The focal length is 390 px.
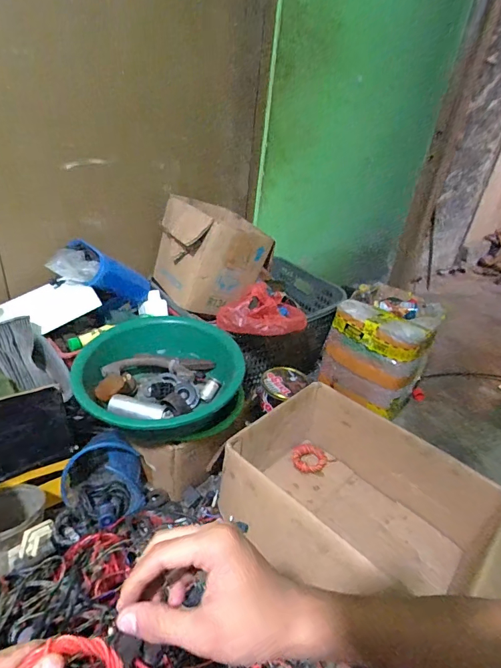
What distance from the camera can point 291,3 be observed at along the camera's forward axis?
1.181 m

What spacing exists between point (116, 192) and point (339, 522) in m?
1.041

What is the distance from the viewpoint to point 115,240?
3.743 ft

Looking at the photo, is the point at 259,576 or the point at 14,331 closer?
the point at 259,576

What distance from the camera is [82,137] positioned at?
3.208 ft

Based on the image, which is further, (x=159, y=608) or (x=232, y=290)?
(x=232, y=290)

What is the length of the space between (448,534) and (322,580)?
38.7cm

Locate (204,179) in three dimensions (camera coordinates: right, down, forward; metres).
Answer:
(-0.148, -0.494, 1.242)

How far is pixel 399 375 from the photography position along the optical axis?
3.730 feet

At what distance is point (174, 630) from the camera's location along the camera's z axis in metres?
0.247

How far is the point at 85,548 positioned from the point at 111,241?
2.596ft

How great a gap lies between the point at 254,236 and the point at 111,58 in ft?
1.751

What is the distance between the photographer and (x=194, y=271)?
102.9cm

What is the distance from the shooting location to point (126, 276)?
106.3 centimetres

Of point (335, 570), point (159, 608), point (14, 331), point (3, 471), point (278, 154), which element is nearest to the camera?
point (159, 608)

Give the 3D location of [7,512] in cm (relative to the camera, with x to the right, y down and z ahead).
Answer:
(-49.3, 36.2, 79.0)

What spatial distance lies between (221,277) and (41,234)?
0.480 meters

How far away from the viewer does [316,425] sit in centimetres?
109.0

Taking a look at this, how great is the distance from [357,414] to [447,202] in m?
2.124

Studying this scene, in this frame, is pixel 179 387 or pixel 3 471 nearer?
pixel 3 471

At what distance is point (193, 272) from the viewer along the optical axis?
103.3 cm

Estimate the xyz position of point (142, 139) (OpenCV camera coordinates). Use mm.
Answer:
(-295, -532, 1063)

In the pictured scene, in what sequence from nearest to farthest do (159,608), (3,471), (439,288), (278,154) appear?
1. (159,608)
2. (3,471)
3. (278,154)
4. (439,288)
